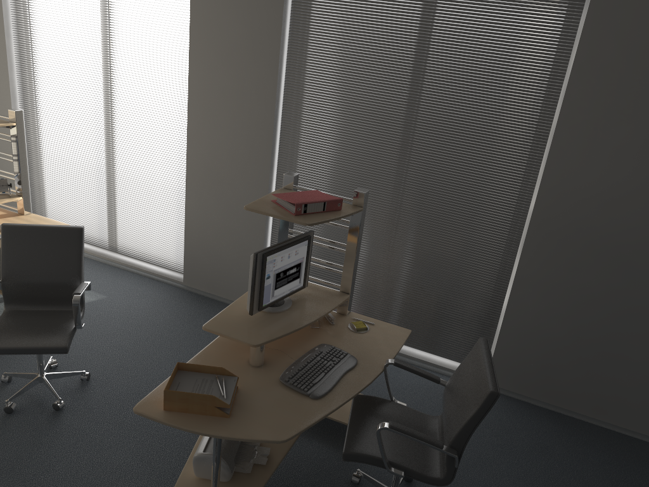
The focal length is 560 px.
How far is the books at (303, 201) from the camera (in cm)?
324.0
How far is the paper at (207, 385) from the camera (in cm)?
268.8
